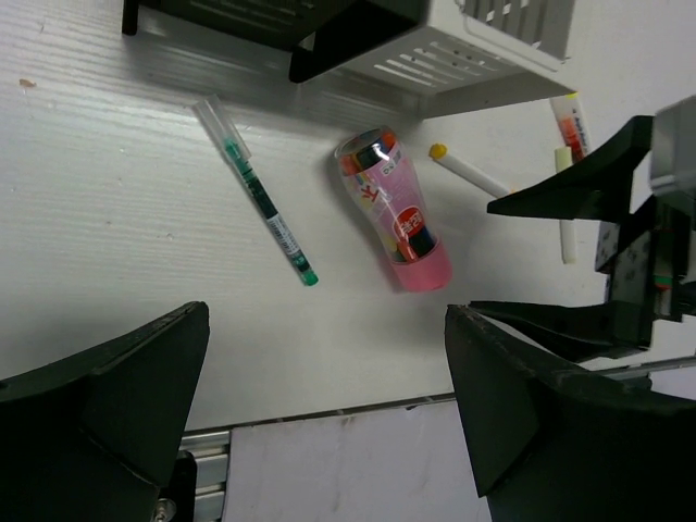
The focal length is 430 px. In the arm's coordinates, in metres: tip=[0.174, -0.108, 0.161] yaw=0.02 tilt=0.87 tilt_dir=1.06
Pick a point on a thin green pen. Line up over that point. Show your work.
Thin green pen: pixel (223, 133)
Spot straight below the gripper: (214, 257)
Gap right in the picture: about 0.008 m
Gap up in the picture: about 0.078 m
Picture right, in the arm's axes = (cos(yaw), sin(yaw)) = (cos(0.02), sin(0.02)) = (1.000, 0.020)
Picture up, in the arm's axes = (-sin(yaw), cos(yaw)) = (-0.020, 1.000)
Move = gap right * picture right + gap up * picture up = 0.008 * (1.000, 0.020) + 0.078 * (-0.020, 1.000) = (0.006, 0.078) m
Target = tip + move = (0.174, -0.108) + (0.006, 0.078) = (0.180, -0.030) m
Length of the move = sqrt(0.006^2 + 0.078^2) = 0.078 m
Lined up already (within 0.02 m)? 0.078 >= 0.02, so no
